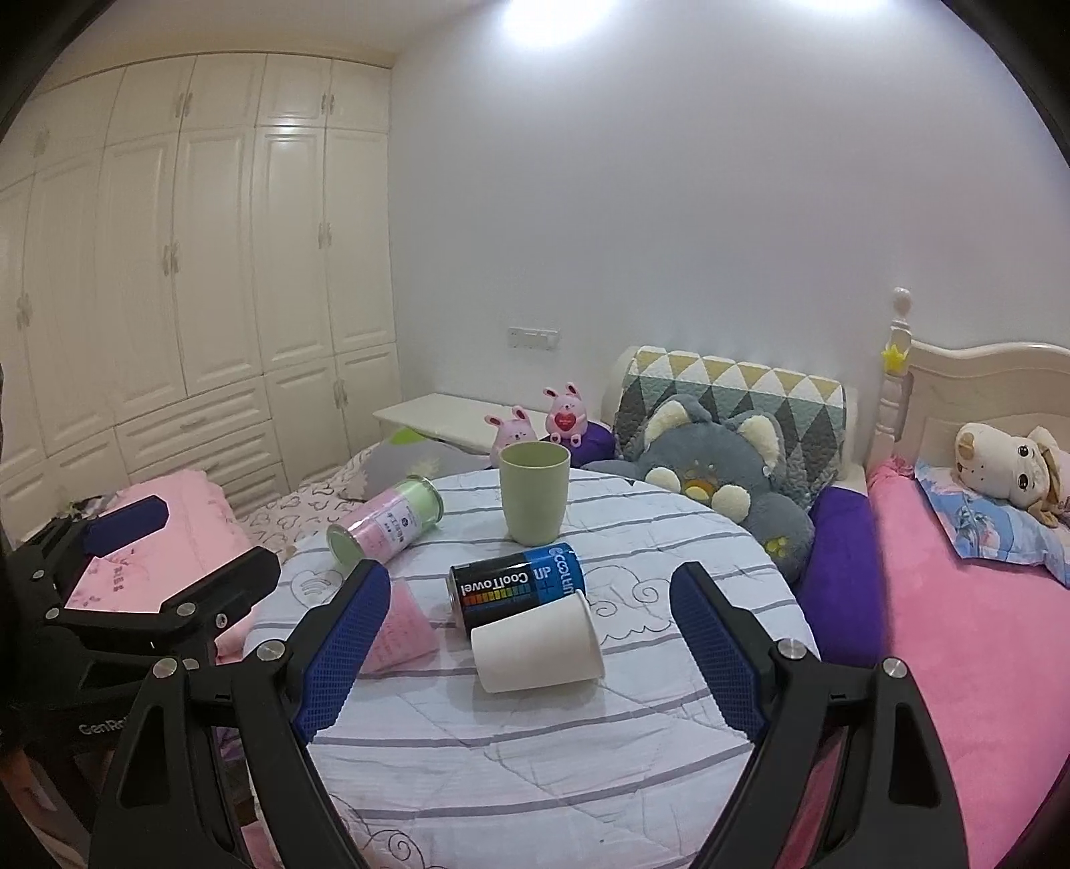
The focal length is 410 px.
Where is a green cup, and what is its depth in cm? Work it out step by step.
Pixel: (534, 492)
Opposite edges: (501, 493), (568, 493)
Size in the image = 568 − 501 = 67 px
Physical size ≈ 7.3 cm
Distance = focal length × physical size / size in the image = 410 × 7.3 / 67 = 44.7 cm
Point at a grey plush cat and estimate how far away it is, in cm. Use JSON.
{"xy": [729, 461], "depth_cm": 90.4}
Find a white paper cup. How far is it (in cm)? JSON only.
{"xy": [538, 642], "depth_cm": 26.7}
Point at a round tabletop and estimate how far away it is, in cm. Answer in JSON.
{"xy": [535, 756], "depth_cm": 22.7}
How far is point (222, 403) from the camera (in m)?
1.49
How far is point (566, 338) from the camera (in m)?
1.51
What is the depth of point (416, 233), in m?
1.80
